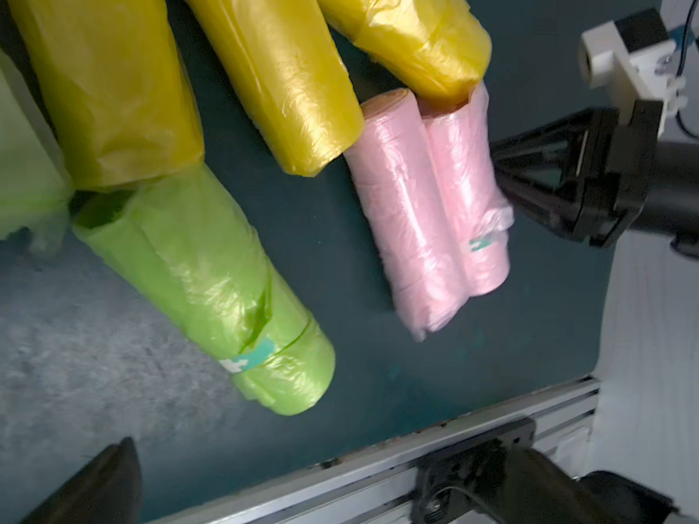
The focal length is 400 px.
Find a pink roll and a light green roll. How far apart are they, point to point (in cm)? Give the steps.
Pink roll: pixel (390, 162), depth: about 22.8 cm
Light green roll: pixel (174, 236), depth: about 14.6 cm
Difference in the image plane: about 10.2 cm
Depth difference = 22.8 - 14.6 = 8.2 cm
Straight-line distance = sqrt(difference in the image plane^2 + depth difference^2) = sqrt(10.2^2 + 8.2^2) = 13.1 cm
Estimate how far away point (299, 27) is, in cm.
17.4
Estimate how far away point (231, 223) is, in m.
0.167
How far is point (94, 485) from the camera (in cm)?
8.2
